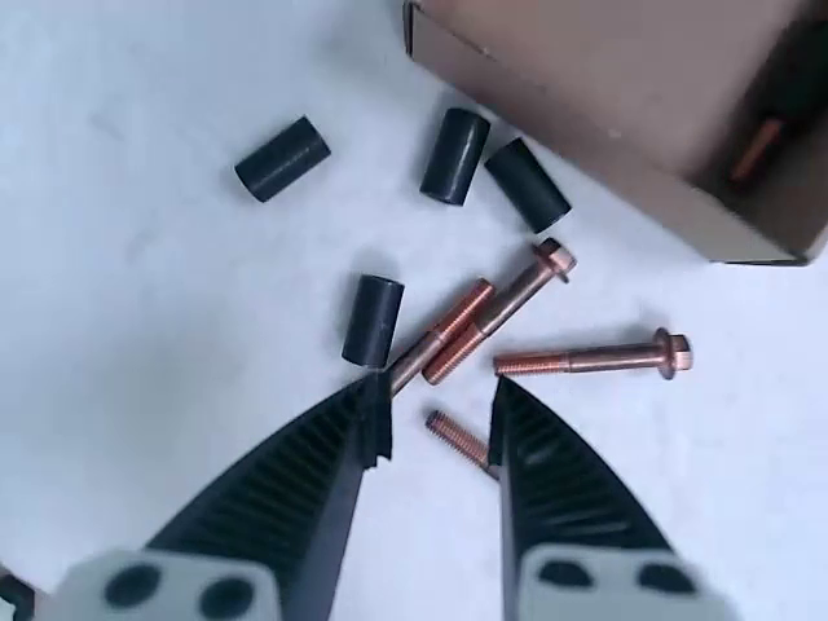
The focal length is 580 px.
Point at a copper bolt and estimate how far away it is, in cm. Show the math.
Position in the image: (553, 259)
Opposite edges: (443, 349), (567, 251)
Span in pixels = √((567 − 443)² + (349 − 251)²) = 158 px
Physical span ≈ 6.0 cm
Depth = focal length × physical span ÷ span in pixels = 580 × 6.0 ÷ 158 = 22.0 cm
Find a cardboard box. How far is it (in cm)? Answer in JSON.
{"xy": [639, 89], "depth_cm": 22.6}
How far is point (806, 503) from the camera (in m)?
0.240
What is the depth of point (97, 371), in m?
0.236
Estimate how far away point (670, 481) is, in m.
0.240
